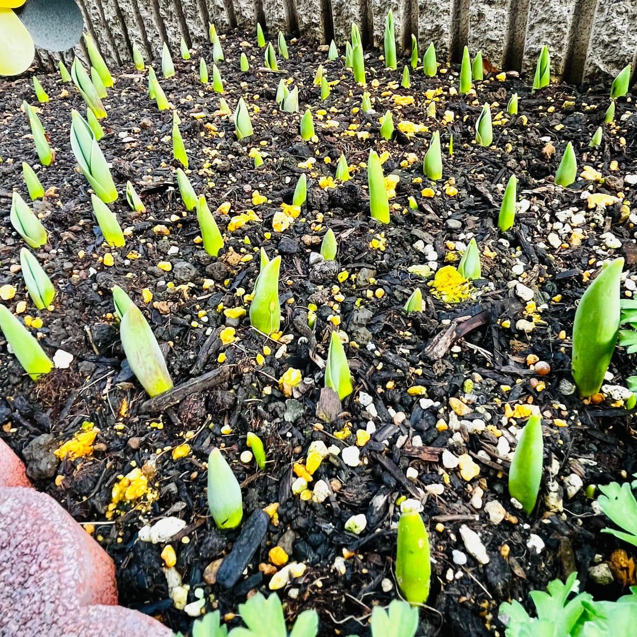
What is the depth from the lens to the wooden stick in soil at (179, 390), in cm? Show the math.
Edge pixels: (140, 412), (230, 370)
Physical size across the view: about 6.6 cm
Size in pixels = sqrt((230 - 140)^2 + (412 - 370)^2) = 99 px
Focal length: about 610 px
Distance = focal length * physical size / size in pixels = 610 * 6.6 / 99 = 40.7 cm
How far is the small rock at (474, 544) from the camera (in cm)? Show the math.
Edge pixels: (463, 524), (484, 564)
Physical size across the view: about 2.4 cm
Size in pixels = sqrt((484 - 463)^2 + (564 - 524)^2) = 45 px
Distance = focal length * physical size / size in pixels = 610 * 2.4 / 45 = 32.5 cm
